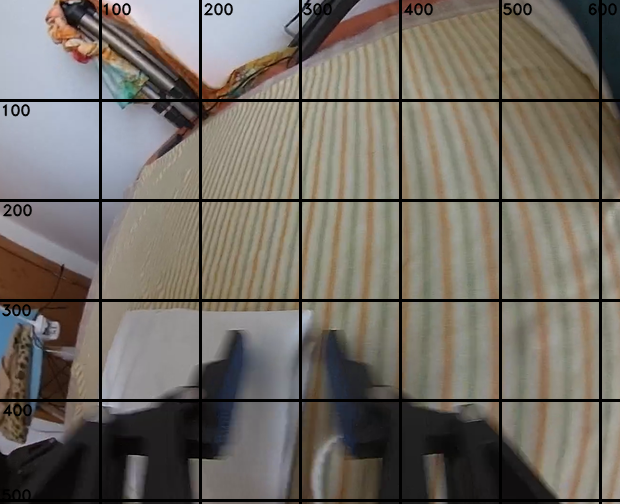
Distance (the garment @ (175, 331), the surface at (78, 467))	15.0 cm.
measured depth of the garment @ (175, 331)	18.8 cm.
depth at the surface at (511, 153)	11.4 cm.
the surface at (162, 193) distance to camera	35.2 cm.
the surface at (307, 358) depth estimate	13.3 cm.
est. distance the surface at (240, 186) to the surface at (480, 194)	18.3 cm.
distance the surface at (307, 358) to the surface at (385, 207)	8.3 cm.
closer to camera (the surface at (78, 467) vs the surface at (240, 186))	The surface at (78, 467).
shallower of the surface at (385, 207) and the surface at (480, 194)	The surface at (480, 194).
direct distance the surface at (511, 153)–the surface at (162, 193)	37.8 cm.
